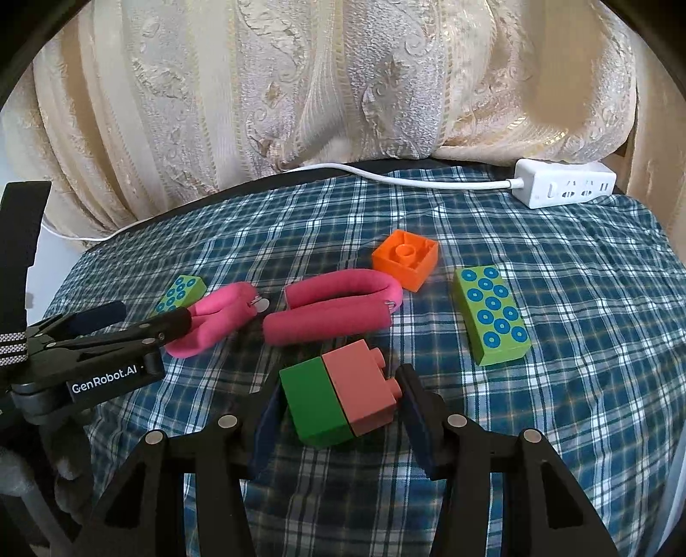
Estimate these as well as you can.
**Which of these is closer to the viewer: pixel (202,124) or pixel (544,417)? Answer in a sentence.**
Of pixel (202,124) and pixel (544,417), the lower depth value goes to pixel (544,417).

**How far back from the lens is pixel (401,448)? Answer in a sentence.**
Pixel (401,448) sits 105 mm from the camera.

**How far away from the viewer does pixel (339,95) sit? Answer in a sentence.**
From the viewpoint of this photo, pixel (339,95) is 209 mm away.

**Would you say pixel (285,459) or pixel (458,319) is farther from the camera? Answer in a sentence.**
For pixel (285,459) versus pixel (458,319), the deeper object is pixel (458,319).

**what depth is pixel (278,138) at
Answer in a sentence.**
The distance from the camera to pixel (278,138) is 289 mm.

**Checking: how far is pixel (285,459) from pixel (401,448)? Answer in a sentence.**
A straight line from pixel (285,459) to pixel (401,448) would be 55 mm long.

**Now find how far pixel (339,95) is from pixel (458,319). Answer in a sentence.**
distance from pixel (458,319) to pixel (339,95) is roughly 241 mm

